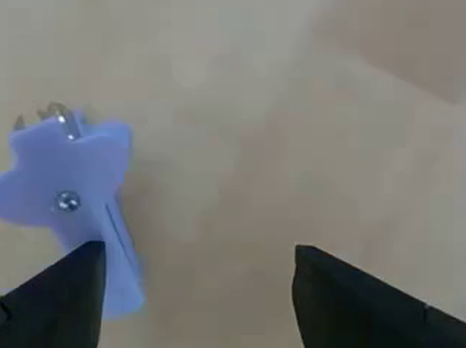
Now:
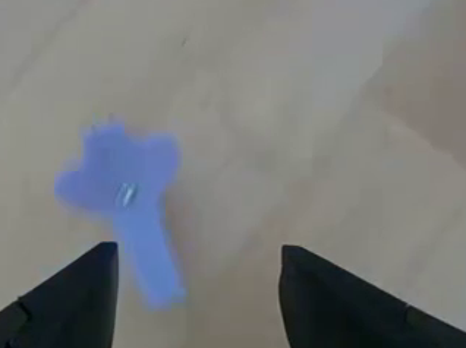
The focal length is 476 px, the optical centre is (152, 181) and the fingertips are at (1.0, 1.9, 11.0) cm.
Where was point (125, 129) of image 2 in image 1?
[59, 124]
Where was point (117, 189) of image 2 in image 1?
[57, 197]
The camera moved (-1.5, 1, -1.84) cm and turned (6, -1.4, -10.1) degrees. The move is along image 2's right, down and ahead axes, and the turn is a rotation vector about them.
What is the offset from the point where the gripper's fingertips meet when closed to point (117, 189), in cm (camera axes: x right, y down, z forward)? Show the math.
Same point in image 1: (57, 197)
Lens distortion: small
With the camera's turn undone = (57, 197) rotated by (-6, 1.4, 10.1) degrees = (63, 231)
Shift in x = 63 - 117 = -54 px
Pixels from centre = 63 - 152 = -89 px
Depth = (focal length × move right - pixels from centre × move ahead) / shift = (476 × (-1.5) - (-89) × (-1.84)) / (-54) = (-714 - 163.76) / (-54) = -877.76 / (-54) = 16.3 cm
Right of the camera = (x - centre x) × depth / focal length = (117 - 152) × 16.3 / 476 = -1.2 cm
Down from the camera = (y - centre y) × depth / focal length = (189 - 181) × 16.3 / 476 = 0.3 cm
From the fingertips = (right, down, depth) - fingertips = (-1.2, 0.3, 16.3) - (1.0, 1.9, 11.0) = (-2.2, -1.6, 5.3) cm
Between the fingers? no
